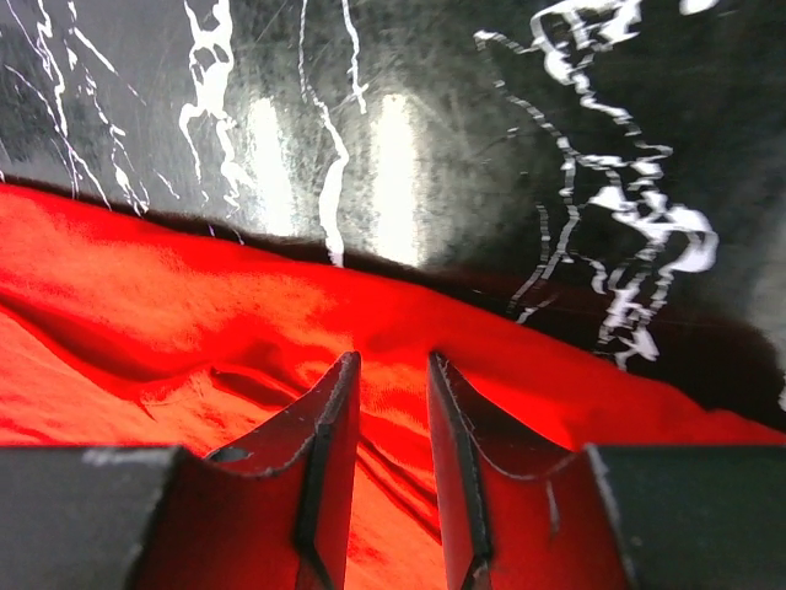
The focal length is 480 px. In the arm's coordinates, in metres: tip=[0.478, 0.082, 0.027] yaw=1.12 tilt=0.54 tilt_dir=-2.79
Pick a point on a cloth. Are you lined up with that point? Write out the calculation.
Cloth: at (129, 314)
Going straight down, the gripper lands at: (400, 352)
Offset right in the picture ~ -0.133 m
Offset up in the picture ~ -0.018 m, after correcting for the viewing angle (in raw pixels, the point is above the landing spot)
Picture right, in the arm's axes = (cos(yaw), sin(yaw)) = (cos(1.12), sin(1.12)) = (0.436, 0.900)
Picture up, in the arm's axes = (-sin(yaw), cos(yaw)) = (-0.900, 0.436)
Move = offset right * picture right + offset up * picture up = -0.133 * (0.436, 0.900) + (-0.018) * (-0.900, 0.436) = (-0.042, -0.128) m
New position = tip + move = (0.478, 0.082) + (-0.042, -0.128) = (0.436, -0.046) m
Length of the move = sqrt((-0.042)**2 + (-0.128)**2) = 0.135 m
Lined up (within 0.02 m)? 0.135 >= 0.02, so no
